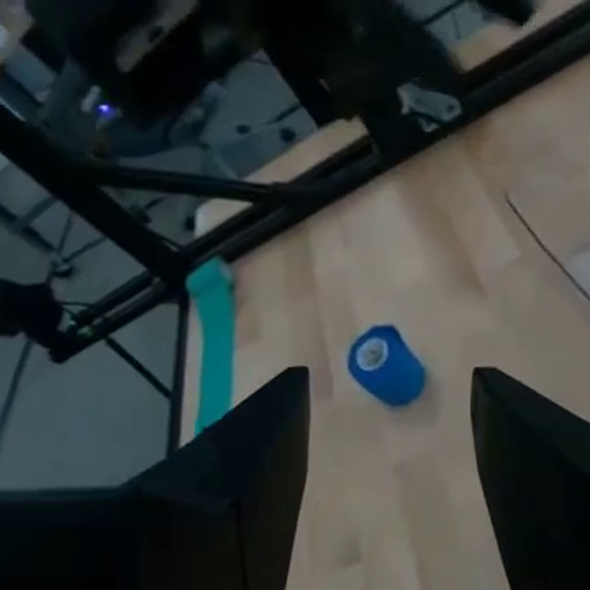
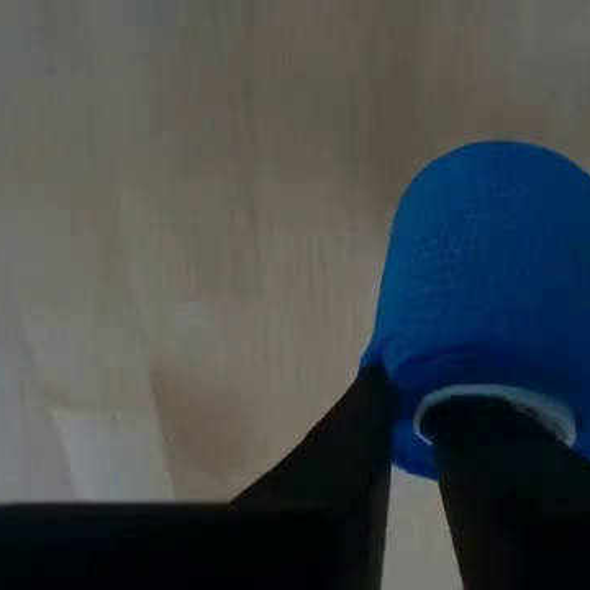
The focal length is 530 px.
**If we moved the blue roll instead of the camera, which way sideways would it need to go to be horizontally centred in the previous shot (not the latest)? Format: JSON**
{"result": "left"}

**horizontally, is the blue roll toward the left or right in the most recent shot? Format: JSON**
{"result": "right"}

